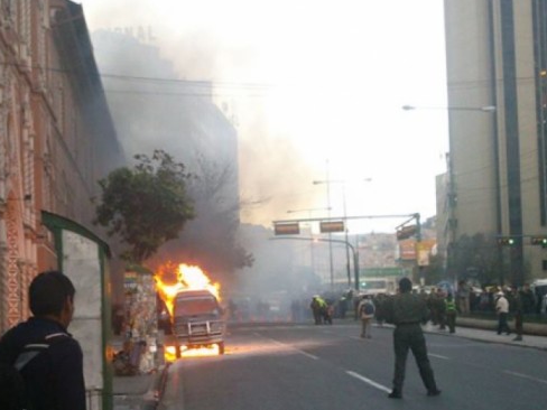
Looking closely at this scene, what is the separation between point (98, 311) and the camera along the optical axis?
910 cm

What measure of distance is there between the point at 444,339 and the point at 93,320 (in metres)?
28.3

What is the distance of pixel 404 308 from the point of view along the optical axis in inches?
607

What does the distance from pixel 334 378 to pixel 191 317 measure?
46.3 ft

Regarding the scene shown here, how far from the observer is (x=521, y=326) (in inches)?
1342

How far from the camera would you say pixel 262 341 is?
3837cm

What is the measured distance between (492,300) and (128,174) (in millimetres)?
16645

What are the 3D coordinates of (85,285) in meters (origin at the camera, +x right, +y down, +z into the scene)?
(-1.59, 0.68, 9.27)

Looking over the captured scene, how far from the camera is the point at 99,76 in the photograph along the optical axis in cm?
5316

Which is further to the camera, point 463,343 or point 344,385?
point 463,343

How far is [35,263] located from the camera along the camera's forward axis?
3474 cm

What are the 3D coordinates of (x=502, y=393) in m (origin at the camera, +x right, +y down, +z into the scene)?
(3.46, 2.85, 16.51)

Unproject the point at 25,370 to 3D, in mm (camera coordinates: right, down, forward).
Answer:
(-1080, 719, 4773)

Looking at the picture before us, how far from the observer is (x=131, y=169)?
46568 mm

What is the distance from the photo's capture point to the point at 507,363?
76.1 feet

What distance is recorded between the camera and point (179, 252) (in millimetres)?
61059

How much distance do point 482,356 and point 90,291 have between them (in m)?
17.8

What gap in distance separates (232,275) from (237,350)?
39.4 m

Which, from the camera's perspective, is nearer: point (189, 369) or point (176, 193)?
point (189, 369)

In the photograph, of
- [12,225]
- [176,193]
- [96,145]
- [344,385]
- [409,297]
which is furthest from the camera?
[96,145]

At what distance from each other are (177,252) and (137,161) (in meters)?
12.7

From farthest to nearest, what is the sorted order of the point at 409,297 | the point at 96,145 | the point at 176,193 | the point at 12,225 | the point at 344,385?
1. the point at 96,145
2. the point at 176,193
3. the point at 12,225
4. the point at 344,385
5. the point at 409,297
